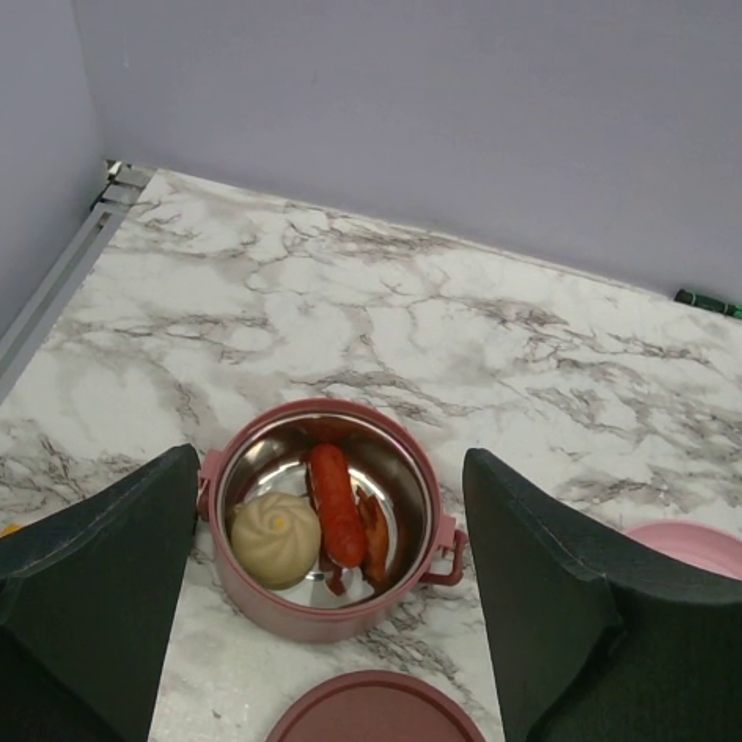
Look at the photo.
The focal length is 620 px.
Query: Which way, right or left, should you tell someone standing in front of the camera and facing it to turn so the pink plate at [692, 543] is straight ahead?
Result: left
Query: Reading the image from its top edge downward, does the red sausage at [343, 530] come after the maroon disc lid?
Result: no
Query: If you cut the photo in half but wanted to keep the pink plate at [692, 543], which half would you throw away, right or left?
Result: left
